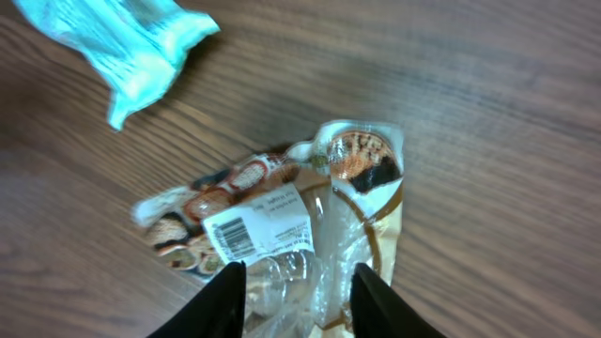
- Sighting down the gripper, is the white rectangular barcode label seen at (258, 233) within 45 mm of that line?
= yes
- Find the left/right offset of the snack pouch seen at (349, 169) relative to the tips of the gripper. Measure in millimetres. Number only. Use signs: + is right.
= 28
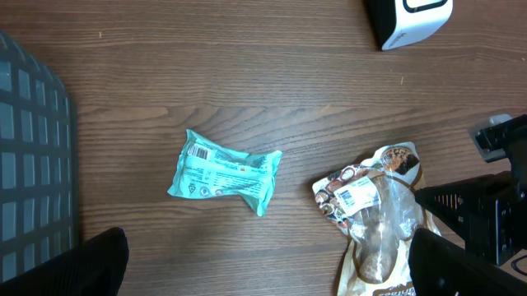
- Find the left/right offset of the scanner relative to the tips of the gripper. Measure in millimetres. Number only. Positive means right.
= 190
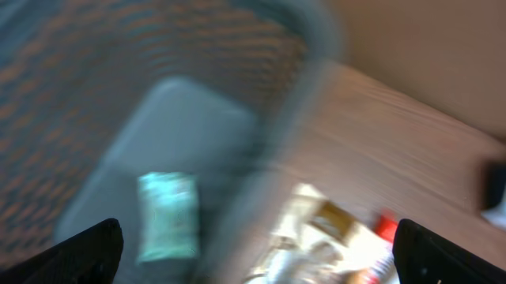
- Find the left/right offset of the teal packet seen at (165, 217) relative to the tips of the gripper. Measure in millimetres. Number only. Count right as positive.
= -145
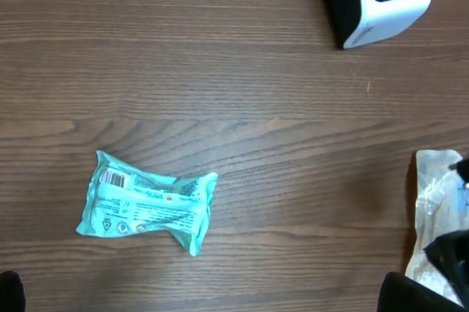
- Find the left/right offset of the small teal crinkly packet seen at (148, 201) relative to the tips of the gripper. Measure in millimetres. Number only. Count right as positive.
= -46
